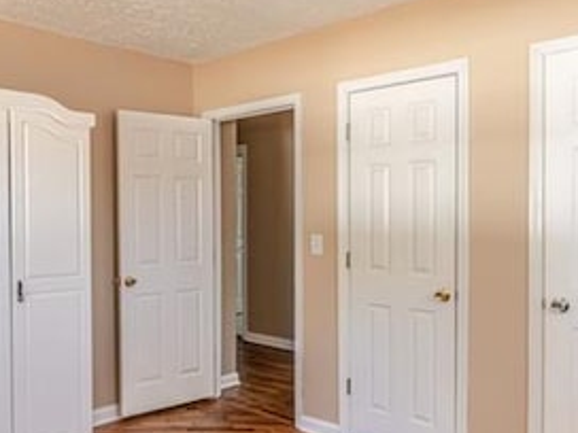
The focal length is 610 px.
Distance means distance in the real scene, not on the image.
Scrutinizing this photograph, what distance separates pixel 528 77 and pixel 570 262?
2.79ft

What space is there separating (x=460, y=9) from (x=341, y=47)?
70 centimetres

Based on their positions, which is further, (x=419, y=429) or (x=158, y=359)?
(x=158, y=359)

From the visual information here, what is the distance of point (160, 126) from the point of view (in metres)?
4.05

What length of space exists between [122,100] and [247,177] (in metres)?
2.77

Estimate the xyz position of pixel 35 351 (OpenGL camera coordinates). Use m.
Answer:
(-1.25, -0.66, -2.82)

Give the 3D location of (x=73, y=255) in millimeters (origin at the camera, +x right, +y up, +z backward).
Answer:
(-1125, -204, -3003)

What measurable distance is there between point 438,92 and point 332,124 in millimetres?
652

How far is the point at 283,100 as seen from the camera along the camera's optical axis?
3.89 meters

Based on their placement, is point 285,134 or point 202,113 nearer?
point 202,113

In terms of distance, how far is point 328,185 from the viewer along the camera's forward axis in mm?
3727

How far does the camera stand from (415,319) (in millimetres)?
3392

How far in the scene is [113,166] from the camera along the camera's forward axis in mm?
3881

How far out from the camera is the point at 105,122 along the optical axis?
3.83m

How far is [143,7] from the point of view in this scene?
3.17 meters

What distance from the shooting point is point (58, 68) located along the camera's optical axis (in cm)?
357

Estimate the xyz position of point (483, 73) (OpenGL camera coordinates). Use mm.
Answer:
(903, 691, -3129)

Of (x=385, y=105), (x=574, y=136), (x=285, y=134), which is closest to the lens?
(x=574, y=136)

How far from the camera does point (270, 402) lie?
438 cm

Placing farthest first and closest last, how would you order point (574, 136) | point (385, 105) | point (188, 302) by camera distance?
point (188, 302) → point (385, 105) → point (574, 136)

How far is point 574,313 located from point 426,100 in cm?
123

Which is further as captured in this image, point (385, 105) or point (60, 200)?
point (385, 105)

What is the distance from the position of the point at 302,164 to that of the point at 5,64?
1875 millimetres
